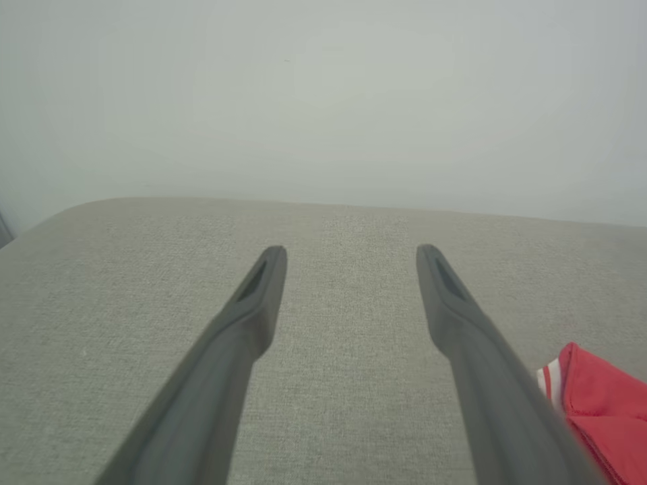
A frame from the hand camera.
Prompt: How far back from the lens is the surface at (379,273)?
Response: Maybe 31.5 centimetres.

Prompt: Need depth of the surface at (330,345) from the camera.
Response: It's 24.7 centimetres away.

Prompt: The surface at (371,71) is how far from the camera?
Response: I'd say 49.2 centimetres.

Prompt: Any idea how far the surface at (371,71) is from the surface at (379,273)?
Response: Estimated: 34.4 centimetres.

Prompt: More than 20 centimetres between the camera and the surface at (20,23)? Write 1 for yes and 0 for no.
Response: 1

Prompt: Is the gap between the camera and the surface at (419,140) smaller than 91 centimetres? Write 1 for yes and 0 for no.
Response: 1

